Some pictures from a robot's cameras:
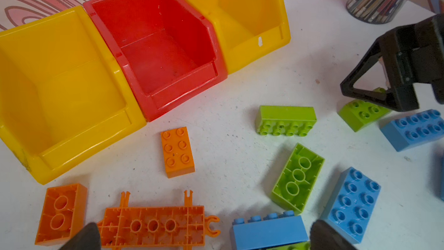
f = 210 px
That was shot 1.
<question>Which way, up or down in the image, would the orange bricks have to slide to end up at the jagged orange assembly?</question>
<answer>down</answer>
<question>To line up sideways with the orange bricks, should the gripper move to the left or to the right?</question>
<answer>left</answer>
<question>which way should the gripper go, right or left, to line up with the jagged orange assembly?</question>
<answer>left</answer>
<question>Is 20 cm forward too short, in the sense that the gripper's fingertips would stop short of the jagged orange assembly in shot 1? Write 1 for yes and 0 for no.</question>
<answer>0</answer>
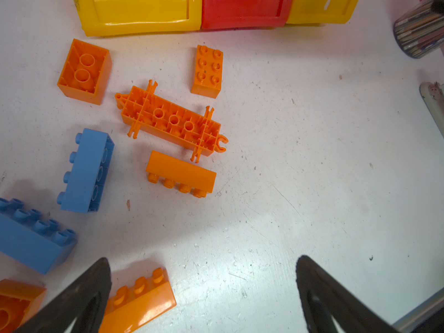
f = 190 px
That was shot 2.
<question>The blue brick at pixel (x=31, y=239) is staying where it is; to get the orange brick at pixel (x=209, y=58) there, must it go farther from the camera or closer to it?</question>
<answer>closer</answer>
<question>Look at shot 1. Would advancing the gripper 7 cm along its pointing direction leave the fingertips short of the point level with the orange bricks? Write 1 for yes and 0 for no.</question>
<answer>1</answer>
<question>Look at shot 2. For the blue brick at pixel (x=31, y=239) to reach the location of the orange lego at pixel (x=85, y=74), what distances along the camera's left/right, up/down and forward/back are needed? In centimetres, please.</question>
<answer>right 1.2 / up 13.2 / forward 4.4</answer>
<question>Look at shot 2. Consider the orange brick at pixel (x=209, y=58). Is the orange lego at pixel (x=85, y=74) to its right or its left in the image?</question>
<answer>left</answer>
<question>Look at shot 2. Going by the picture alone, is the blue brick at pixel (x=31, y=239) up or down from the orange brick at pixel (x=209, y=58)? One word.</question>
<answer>down</answer>
